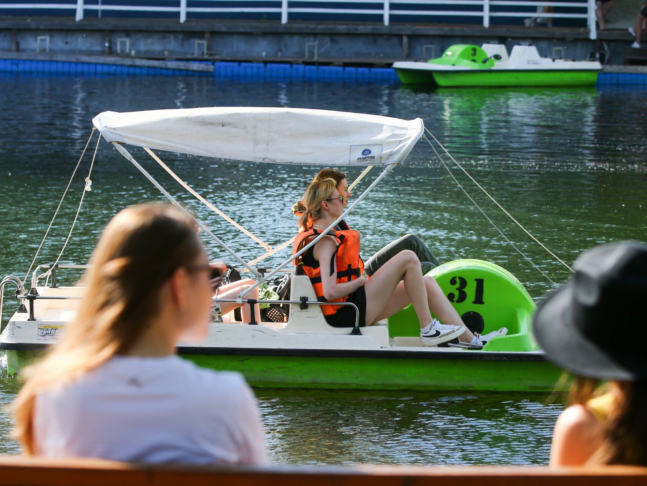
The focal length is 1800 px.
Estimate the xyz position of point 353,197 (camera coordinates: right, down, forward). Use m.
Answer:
(0.39, -0.59, 23.61)

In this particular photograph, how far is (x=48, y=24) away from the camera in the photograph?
53.0m

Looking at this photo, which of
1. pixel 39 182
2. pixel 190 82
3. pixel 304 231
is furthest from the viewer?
pixel 190 82

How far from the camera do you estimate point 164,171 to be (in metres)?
27.6

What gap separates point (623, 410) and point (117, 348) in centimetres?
104

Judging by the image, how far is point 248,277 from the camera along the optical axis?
14.1m

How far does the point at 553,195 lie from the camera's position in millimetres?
24416

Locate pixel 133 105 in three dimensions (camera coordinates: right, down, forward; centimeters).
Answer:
(-405, -293, 3831)

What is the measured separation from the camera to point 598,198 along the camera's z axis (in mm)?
24108

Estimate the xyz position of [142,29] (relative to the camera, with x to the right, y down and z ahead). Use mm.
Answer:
(-5365, -6318, 53361)

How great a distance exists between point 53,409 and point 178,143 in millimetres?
7451

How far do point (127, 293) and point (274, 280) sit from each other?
9.31m

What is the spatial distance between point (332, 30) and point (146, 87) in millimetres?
8981

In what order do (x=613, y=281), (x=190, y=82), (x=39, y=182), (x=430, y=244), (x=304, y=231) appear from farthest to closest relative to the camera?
(x=190, y=82), (x=39, y=182), (x=430, y=244), (x=304, y=231), (x=613, y=281)

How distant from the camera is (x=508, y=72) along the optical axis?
4866 centimetres

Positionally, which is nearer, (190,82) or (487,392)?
(487,392)

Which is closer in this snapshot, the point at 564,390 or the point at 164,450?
the point at 164,450

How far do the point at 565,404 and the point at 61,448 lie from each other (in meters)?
8.66

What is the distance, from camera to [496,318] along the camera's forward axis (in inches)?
487

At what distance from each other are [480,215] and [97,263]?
1845 centimetres

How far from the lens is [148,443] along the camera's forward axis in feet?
11.9

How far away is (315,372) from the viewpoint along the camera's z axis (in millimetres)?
11610
